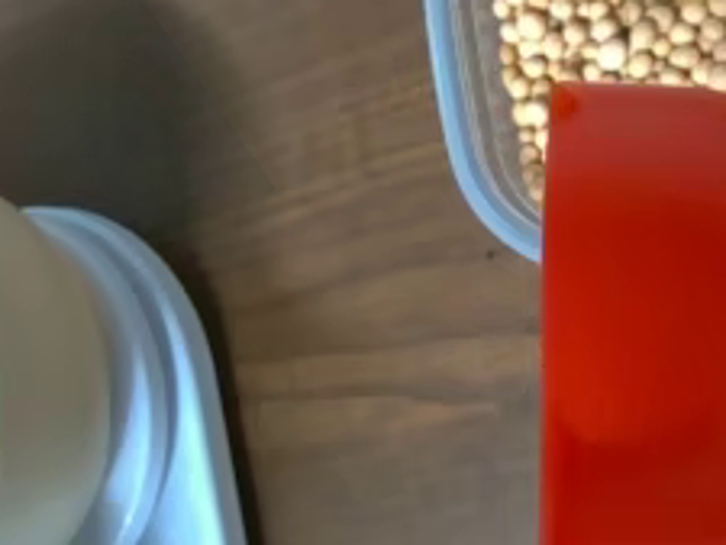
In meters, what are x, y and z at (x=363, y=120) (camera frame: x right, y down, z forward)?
(0.002, -0.050, 0.357)

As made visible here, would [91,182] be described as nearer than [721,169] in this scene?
No

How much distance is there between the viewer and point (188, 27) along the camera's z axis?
0.400 meters

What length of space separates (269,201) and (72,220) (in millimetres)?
72

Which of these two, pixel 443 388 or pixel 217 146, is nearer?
pixel 443 388

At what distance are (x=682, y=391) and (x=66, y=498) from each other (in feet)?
0.887

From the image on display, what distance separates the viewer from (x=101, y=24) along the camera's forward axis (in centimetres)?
42.3

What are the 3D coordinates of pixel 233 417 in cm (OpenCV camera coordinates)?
(-4.4, 5.2, 38.0)

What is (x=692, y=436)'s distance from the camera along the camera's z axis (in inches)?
3.67

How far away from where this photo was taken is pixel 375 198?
13.91 inches

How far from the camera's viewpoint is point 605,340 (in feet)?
0.308

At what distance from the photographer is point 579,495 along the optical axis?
0.306 ft

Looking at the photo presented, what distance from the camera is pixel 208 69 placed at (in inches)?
15.52

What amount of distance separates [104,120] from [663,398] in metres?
0.356

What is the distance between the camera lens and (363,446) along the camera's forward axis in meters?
0.351

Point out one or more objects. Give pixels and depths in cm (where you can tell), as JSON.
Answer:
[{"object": "clear tub", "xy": [453, 1]}, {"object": "red scoop", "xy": [679, 330], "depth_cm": 9.4}]

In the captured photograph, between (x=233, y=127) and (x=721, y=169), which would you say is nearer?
(x=721, y=169)
